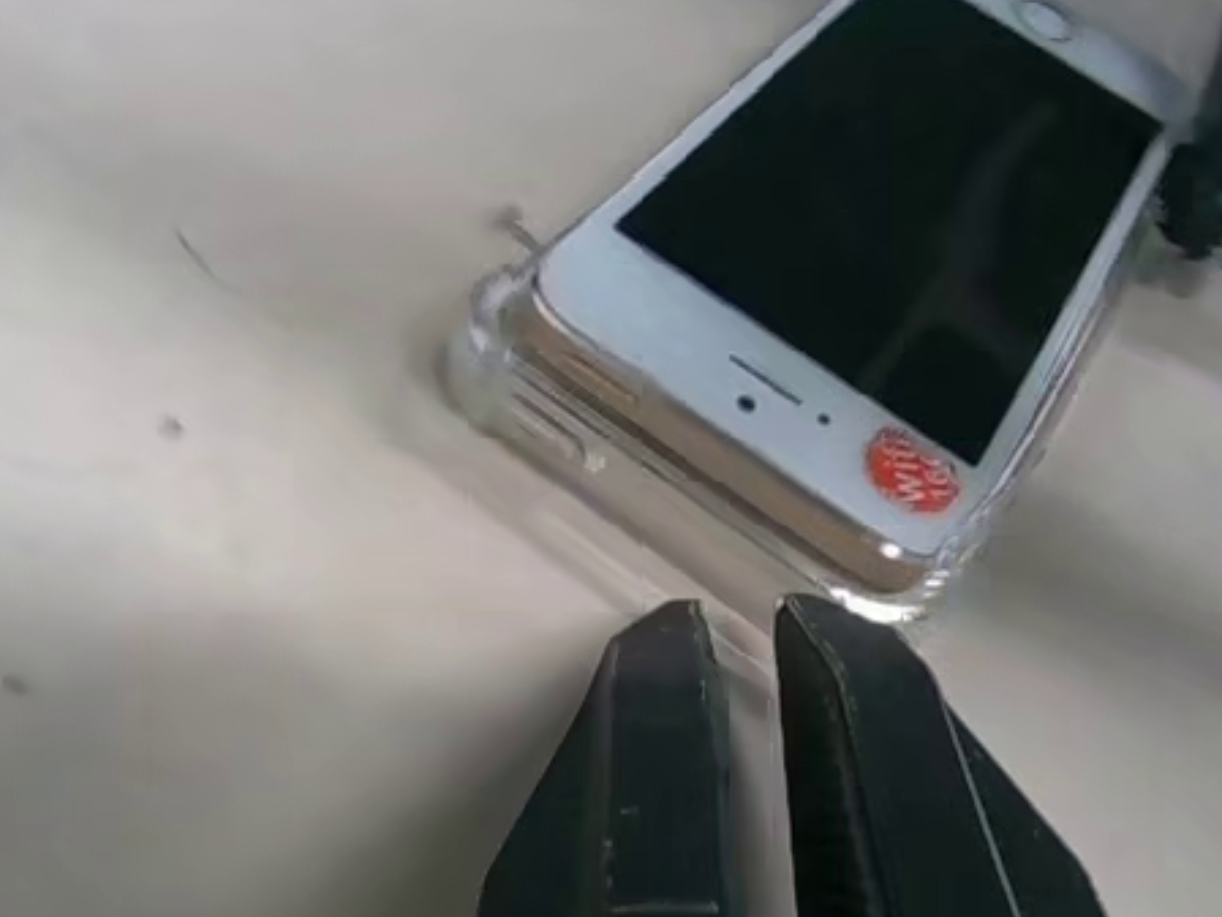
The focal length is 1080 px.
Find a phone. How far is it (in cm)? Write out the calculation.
Pixel: (839, 297)
Edges: (697, 120), (1071, 364)
Size in pixels = sqrt((1071 - 697)^2 + (364 - 120)^2) = 447 px
Real size ≈ 5.7 cm
Depth = focal length * real size / size in pixels = 1080 * 5.7 / 447 = 13.8 cm
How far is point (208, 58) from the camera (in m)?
0.134
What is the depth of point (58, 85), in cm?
12.5
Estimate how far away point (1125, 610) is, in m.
0.124
